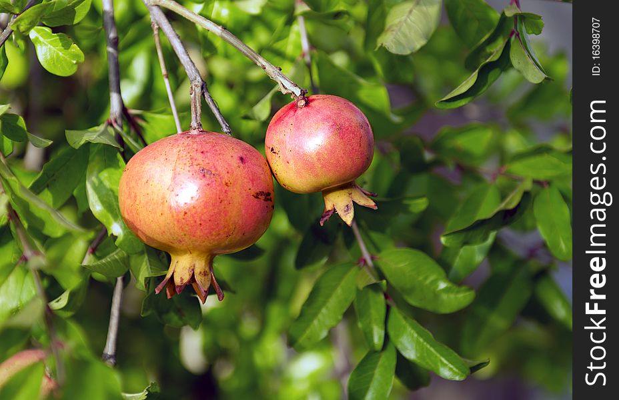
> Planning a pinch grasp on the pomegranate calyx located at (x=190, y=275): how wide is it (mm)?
29
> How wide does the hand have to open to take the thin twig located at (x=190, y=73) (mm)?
6
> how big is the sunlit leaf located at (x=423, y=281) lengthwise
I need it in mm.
63
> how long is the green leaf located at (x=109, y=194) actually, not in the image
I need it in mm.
61
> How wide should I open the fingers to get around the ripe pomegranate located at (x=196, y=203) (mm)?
83
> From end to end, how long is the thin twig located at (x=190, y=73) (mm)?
81
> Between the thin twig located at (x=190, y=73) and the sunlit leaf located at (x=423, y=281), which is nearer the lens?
thin twig
